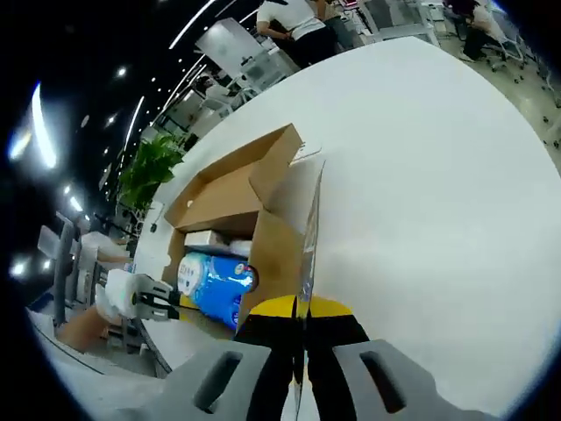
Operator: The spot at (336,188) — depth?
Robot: Approximately 37.3 cm.
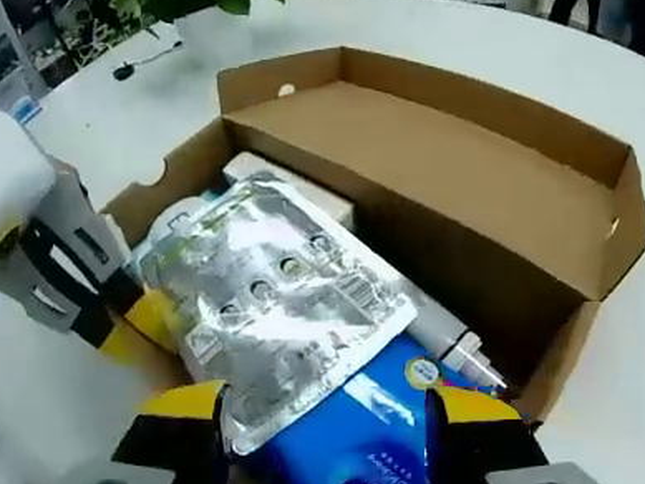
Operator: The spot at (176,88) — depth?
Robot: Approximately 59.8 cm.
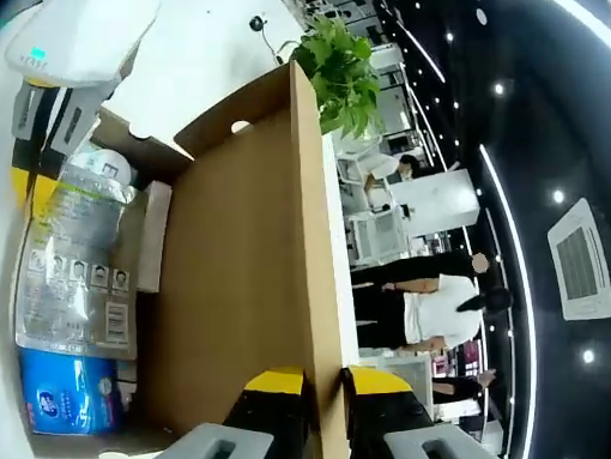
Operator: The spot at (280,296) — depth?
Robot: Approximately 15.0 cm.
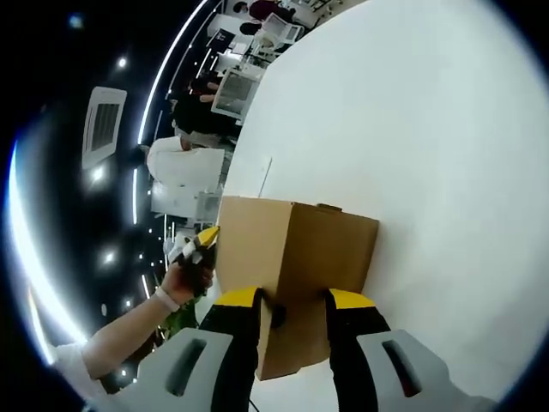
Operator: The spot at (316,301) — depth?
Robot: Approximately 11.3 cm.
